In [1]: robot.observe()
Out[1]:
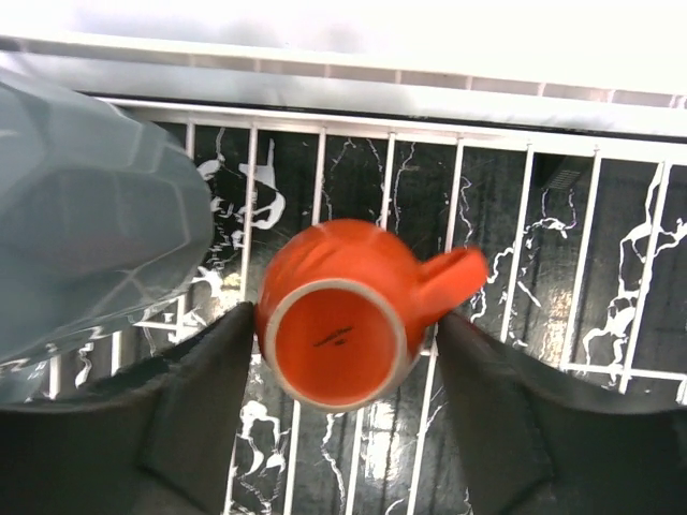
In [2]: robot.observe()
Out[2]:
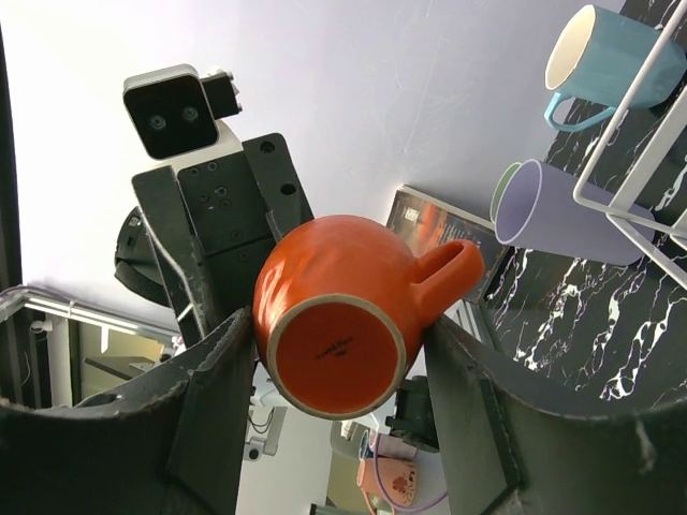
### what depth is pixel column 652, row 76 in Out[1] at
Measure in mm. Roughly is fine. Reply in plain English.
Estimated at 158mm.

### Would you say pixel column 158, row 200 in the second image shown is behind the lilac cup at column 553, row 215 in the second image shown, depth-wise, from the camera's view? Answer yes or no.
No.

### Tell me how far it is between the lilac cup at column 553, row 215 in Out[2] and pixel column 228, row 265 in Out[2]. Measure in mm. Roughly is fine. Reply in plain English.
Approximately 299mm.

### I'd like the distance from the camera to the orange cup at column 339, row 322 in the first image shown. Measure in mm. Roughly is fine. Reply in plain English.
Around 128mm.

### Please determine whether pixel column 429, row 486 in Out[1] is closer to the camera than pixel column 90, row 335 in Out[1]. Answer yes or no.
No.

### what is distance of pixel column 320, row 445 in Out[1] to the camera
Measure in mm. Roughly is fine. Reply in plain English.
Approximately 225mm.

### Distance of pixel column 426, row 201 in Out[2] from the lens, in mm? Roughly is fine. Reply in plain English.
The depth is 717mm.

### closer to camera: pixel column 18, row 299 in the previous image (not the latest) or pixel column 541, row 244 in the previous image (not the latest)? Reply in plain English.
pixel column 18, row 299 in the previous image (not the latest)

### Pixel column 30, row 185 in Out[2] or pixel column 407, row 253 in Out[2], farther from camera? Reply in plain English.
That's pixel column 30, row 185 in Out[2].

